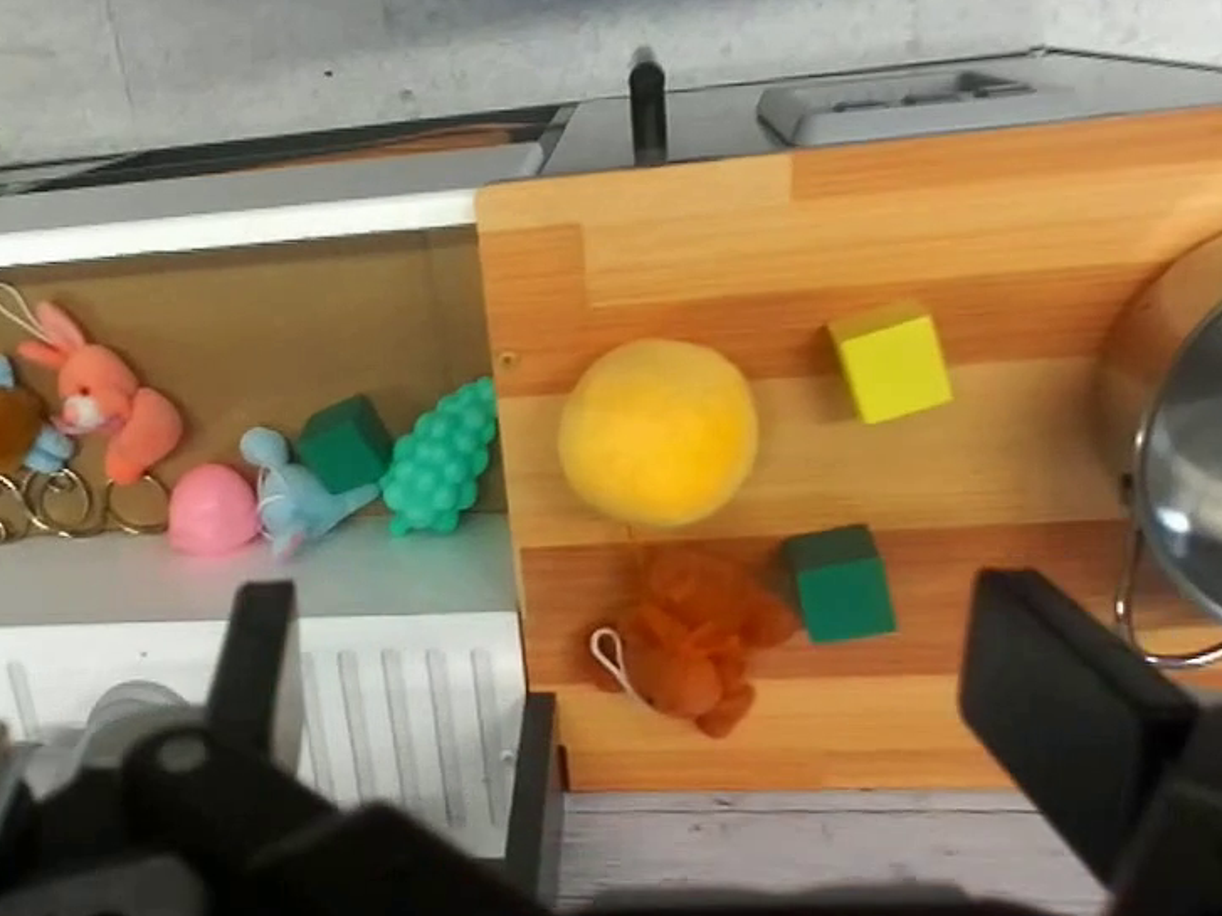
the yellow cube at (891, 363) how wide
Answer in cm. 3.1 cm.
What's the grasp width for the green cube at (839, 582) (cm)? 3.3 cm.
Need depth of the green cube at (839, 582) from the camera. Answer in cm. 42.7 cm.
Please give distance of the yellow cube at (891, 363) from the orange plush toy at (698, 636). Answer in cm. 11.4 cm.
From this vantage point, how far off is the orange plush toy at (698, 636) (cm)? 43.4 cm.
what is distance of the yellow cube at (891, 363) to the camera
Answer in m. 0.394 m.
